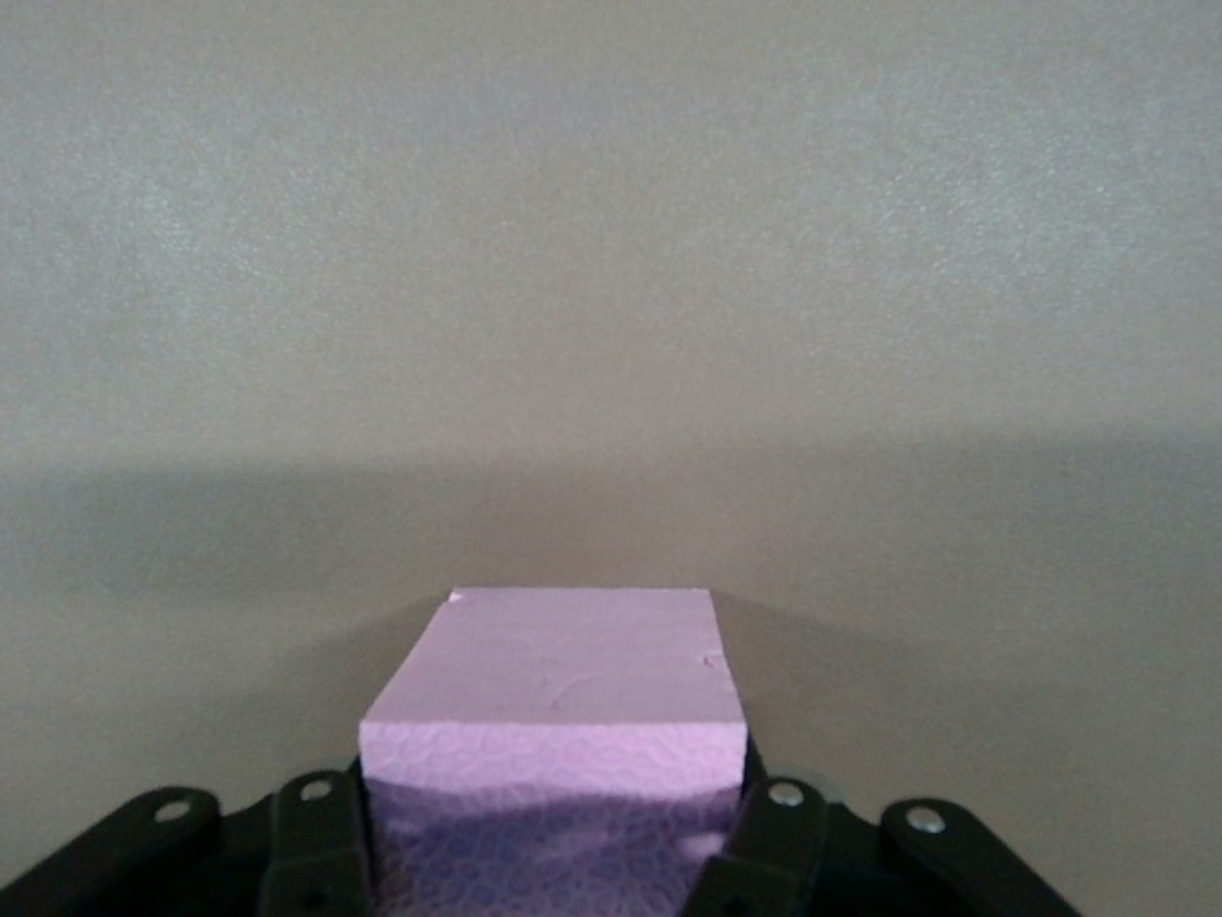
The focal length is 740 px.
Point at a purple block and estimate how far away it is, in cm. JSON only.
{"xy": [554, 746], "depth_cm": 11.0}
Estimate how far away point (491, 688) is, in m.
0.121
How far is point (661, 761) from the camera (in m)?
0.111
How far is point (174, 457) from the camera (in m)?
0.167
